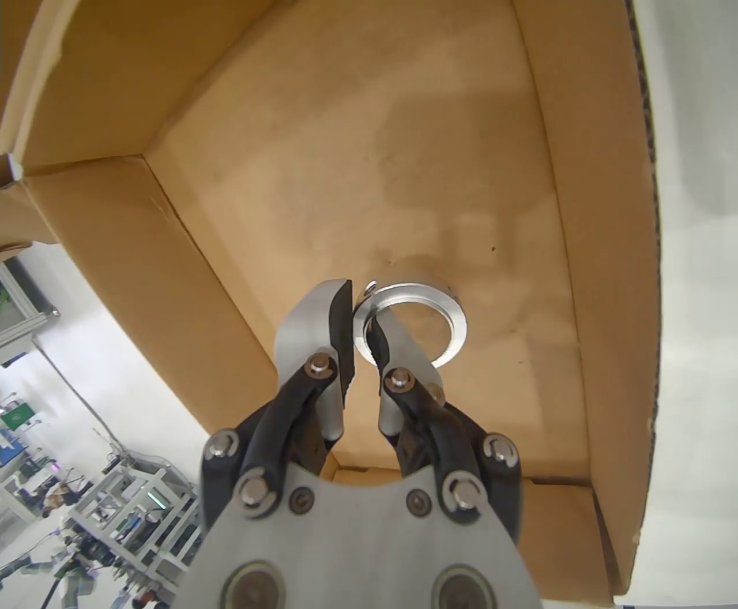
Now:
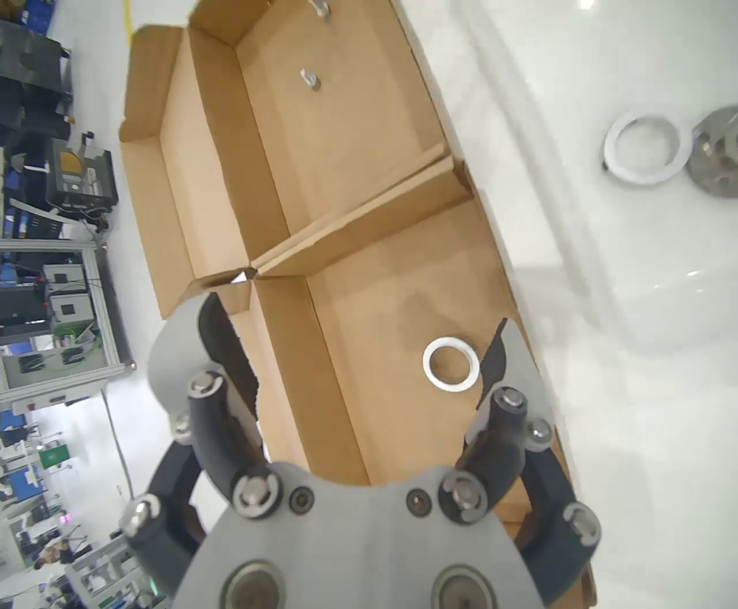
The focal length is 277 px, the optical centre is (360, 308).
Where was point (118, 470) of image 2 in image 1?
[87, 414]
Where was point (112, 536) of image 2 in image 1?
[104, 472]
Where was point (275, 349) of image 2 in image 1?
[108, 305]
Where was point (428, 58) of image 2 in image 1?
out of view
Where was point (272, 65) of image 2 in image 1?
out of view
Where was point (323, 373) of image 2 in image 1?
[220, 322]
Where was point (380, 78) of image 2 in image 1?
out of view
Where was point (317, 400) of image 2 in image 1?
[217, 365]
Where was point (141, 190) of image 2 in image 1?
out of view
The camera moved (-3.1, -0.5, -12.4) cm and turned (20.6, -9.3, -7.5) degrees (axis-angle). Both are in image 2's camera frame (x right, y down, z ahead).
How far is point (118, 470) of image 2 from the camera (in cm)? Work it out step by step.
Match in image 1: (87, 414)
Lens distortion: too large to triangulate
Estimated depth ≈ 304.7 cm
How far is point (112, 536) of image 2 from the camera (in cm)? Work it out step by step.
Match in image 1: (104, 472)
Lens distortion: too large to triangulate
Estimated depth ≈ 295.9 cm
